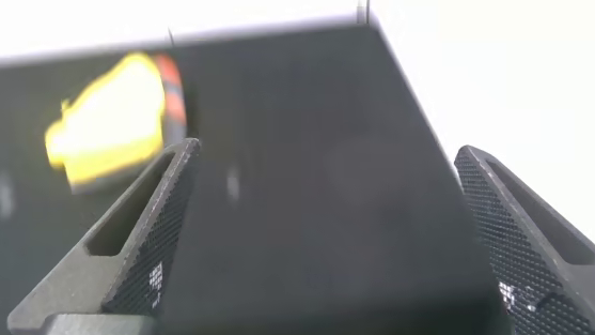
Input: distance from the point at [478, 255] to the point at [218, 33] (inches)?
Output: About 25.5 inches
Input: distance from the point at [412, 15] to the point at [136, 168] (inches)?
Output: About 19.0 inches
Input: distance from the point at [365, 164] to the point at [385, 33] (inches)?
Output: About 13.3 inches
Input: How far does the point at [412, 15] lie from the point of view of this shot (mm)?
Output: About 559 millimeters
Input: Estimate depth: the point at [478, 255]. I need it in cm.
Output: About 37.9 centimeters
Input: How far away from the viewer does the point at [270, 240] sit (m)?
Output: About 0.410 meters
